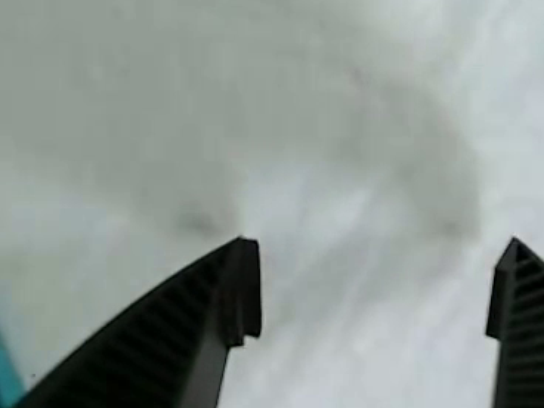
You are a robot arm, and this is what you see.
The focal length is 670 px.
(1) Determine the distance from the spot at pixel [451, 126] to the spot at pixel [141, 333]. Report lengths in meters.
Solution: Around 0.068 meters
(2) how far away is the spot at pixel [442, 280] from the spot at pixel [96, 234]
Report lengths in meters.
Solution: Around 0.070 meters
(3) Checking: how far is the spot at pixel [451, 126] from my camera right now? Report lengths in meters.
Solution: Around 0.126 meters
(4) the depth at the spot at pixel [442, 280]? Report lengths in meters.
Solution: Around 0.136 meters
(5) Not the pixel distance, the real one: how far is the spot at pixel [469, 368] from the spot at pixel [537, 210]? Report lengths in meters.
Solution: Around 0.037 meters
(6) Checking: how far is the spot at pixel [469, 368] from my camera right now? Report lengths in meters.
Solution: Around 0.143 meters
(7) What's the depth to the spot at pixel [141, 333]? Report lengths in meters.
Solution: Around 0.104 meters
